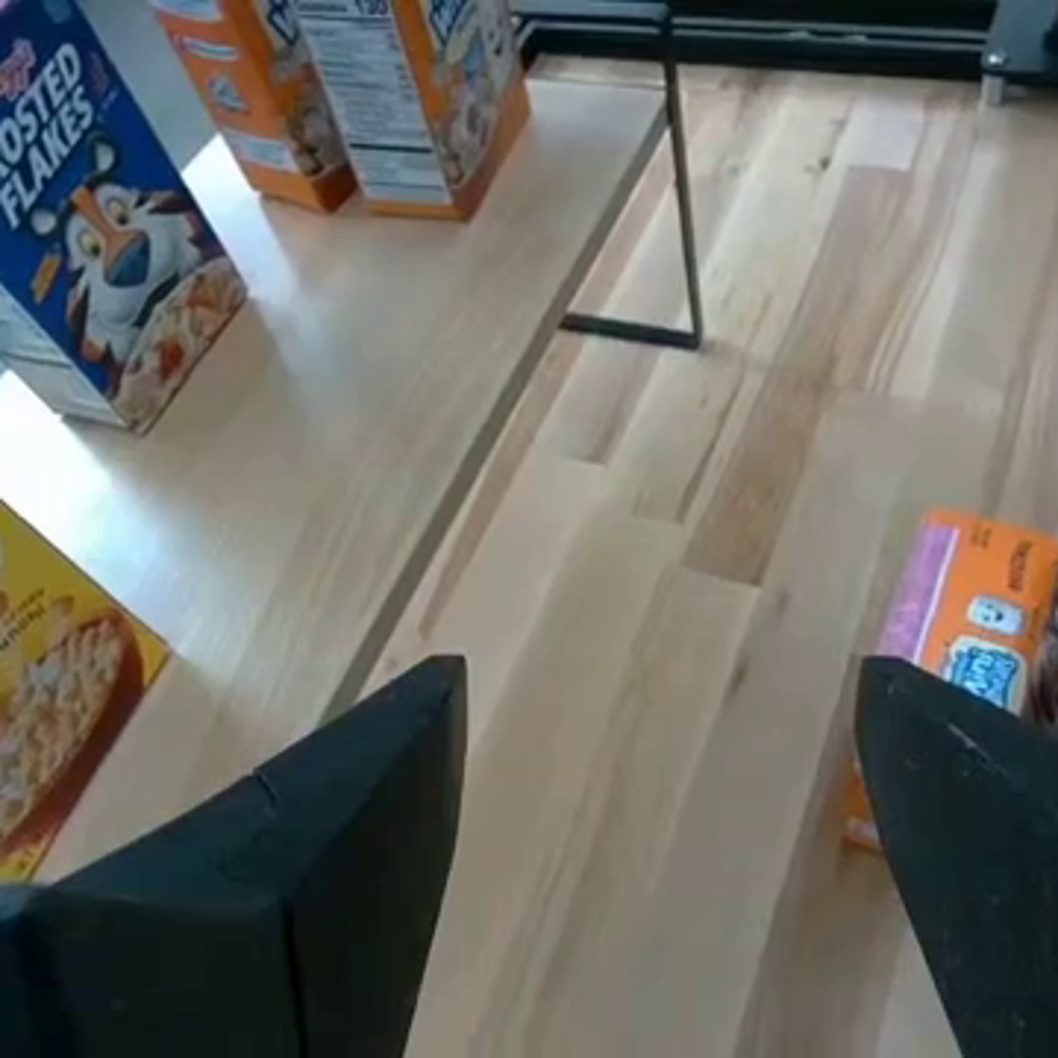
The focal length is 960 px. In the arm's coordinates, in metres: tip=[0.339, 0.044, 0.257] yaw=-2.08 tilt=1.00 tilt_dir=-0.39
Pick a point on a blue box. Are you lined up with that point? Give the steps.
Blue box: at (27, 192)
Going straight down, the gripper lands at: (768, 1056)
Error right in the picture ~ -0.173 m
Error up in the picture ~ 0.185 m
Picture right, in the arm's axes = (cos(yaw), sin(yaw)) = (cos(-2.08), sin(-2.08)) = (-0.487, -0.873)
Picture up, in the arm's axes = (-sin(yaw), cos(yaw)) = (0.873, -0.487)
Move = error right * picture right + error up * picture up = -0.173 * (-0.487, -0.873) + 0.185 * (0.873, -0.487) = (0.246, 0.061) m
Target = tip + move = (0.339, 0.044) + (0.246, 0.061) = (0.585, 0.105) m
Distance to move = sqrt(0.246**2 + 0.061**2) = 0.253 m
Lined up (within 0.02 m)? 0.253 >= 0.02, so no
